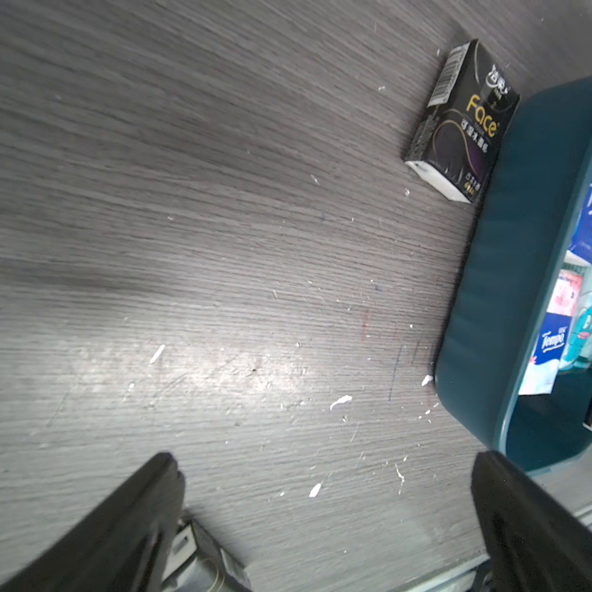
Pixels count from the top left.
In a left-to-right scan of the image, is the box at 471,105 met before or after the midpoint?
after

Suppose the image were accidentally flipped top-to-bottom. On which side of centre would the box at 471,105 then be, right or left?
right

